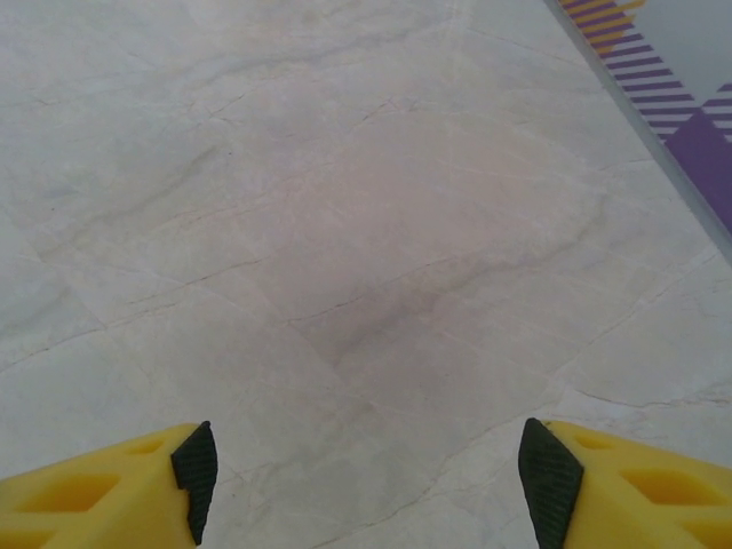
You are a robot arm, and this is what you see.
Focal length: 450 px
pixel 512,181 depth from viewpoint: 24.1 centimetres
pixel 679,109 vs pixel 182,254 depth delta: 11.2 centimetres
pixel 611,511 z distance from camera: 6.1 centimetres
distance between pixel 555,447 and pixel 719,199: 32.1 centimetres
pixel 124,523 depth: 6.1 centimetres
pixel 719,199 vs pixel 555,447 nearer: Pixel 555,447
